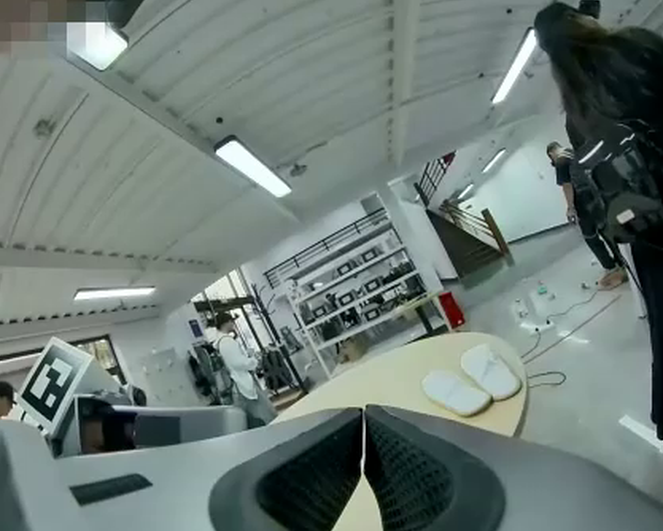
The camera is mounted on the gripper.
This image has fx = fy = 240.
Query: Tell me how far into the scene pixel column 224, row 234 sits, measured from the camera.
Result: ~389.5cm
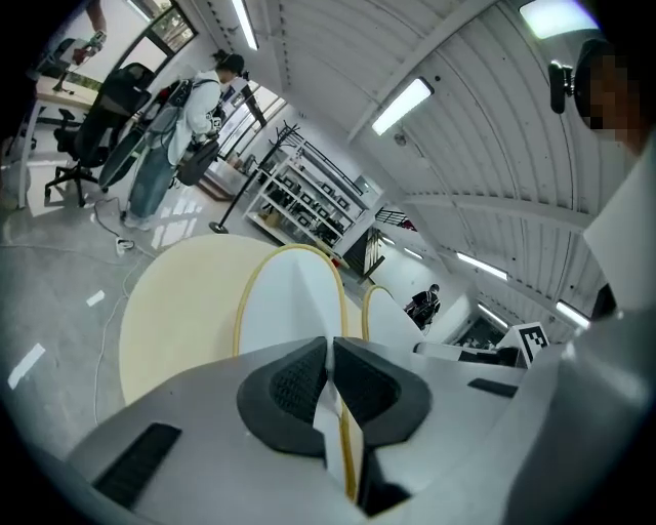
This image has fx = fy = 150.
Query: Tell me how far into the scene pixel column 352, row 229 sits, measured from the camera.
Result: ~364.5cm
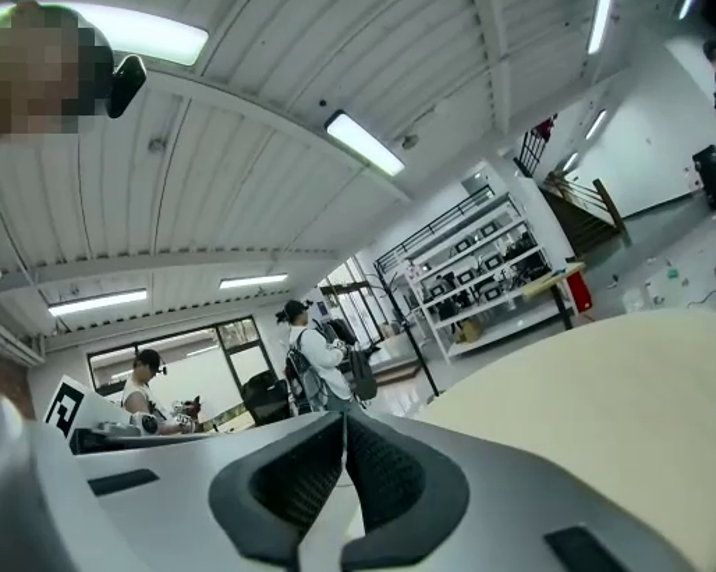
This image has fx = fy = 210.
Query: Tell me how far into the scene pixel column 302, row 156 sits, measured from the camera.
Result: ~201.1cm
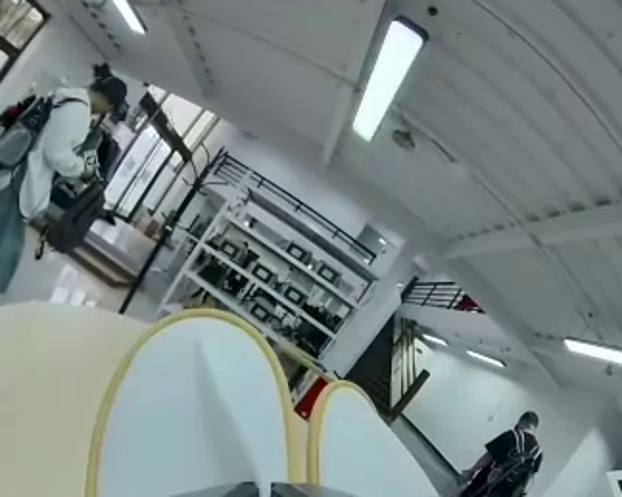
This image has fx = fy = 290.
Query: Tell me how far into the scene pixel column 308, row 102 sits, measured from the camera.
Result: ~334.3cm
